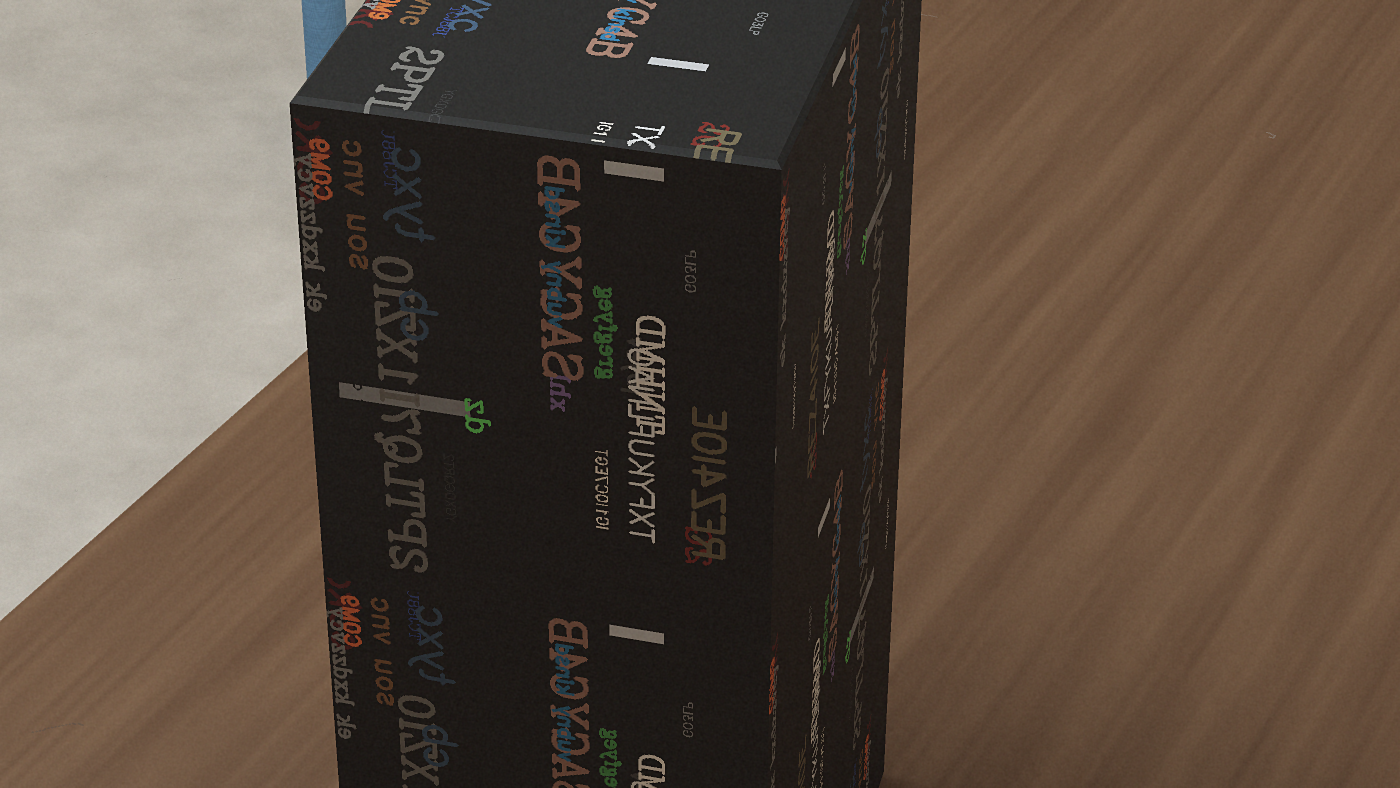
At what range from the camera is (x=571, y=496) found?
45.1 cm

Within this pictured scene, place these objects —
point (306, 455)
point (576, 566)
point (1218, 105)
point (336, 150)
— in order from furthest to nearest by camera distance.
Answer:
point (1218, 105) > point (306, 455) > point (576, 566) > point (336, 150)

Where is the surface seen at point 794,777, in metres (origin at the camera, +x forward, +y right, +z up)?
(0.493, 0.014, -0.057)

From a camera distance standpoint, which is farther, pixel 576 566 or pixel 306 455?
pixel 306 455

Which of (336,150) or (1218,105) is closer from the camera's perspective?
(336,150)

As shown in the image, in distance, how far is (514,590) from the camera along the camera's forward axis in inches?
18.20

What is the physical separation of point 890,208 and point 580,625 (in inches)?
3.36

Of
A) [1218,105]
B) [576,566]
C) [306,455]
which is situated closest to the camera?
[576,566]

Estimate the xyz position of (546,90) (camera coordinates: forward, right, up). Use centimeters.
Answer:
(42.8, -2.0, 3.9)

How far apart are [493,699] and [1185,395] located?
255 mm

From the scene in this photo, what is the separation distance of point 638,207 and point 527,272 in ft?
0.064

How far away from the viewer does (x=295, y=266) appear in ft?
6.692

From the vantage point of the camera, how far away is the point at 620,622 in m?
0.461

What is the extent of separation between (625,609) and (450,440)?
0.034 meters

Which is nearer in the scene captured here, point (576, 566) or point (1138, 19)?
point (576, 566)

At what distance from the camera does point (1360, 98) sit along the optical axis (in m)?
0.794

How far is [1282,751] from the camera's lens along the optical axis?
0.595 meters

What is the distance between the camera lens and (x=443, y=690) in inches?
18.75

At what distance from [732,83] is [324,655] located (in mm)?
219

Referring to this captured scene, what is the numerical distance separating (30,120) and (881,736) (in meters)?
1.695

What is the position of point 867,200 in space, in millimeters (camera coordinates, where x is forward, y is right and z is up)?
(480, 24, 28)

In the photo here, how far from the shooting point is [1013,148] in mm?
773

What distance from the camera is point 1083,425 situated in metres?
0.680
